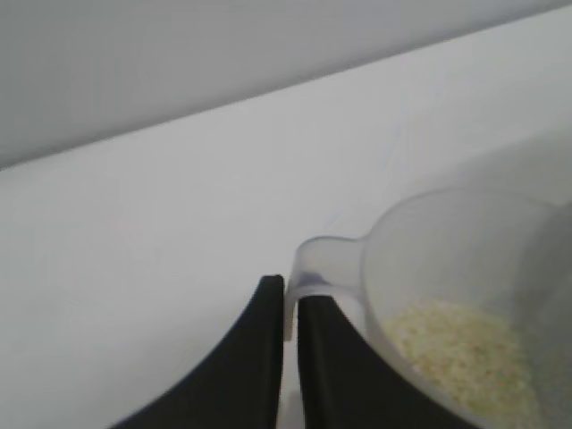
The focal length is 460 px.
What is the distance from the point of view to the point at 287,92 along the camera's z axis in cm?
35.3

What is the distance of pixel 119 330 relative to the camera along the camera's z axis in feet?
0.67

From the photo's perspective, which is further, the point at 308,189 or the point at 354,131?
the point at 354,131

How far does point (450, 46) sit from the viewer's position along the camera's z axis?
0.39 meters

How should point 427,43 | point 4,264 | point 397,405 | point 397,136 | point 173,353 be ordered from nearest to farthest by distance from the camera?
point 397,405, point 173,353, point 4,264, point 397,136, point 427,43

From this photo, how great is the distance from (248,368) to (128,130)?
11.81 inches

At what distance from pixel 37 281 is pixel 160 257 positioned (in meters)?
0.06

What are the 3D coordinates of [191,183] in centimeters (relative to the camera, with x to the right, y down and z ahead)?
(-6.0, -1.1, 27.9)

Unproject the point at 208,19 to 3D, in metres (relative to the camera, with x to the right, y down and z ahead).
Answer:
(-0.056, -0.124, 0.314)

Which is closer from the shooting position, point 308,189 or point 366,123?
point 308,189

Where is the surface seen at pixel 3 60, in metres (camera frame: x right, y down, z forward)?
(-0.173, -0.085, 0.280)

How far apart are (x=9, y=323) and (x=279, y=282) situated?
16.6 centimetres

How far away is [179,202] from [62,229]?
0.213ft

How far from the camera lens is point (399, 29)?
1.277ft

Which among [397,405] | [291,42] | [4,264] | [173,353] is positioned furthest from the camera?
[291,42]

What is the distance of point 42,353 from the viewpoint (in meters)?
0.20

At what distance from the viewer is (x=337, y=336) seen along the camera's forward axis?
0.09 meters

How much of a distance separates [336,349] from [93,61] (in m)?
0.28

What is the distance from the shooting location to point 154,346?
197 mm

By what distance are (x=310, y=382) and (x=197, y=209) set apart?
193 mm

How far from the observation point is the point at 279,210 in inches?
9.99

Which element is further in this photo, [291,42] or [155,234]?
[291,42]

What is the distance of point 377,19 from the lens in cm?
37.3
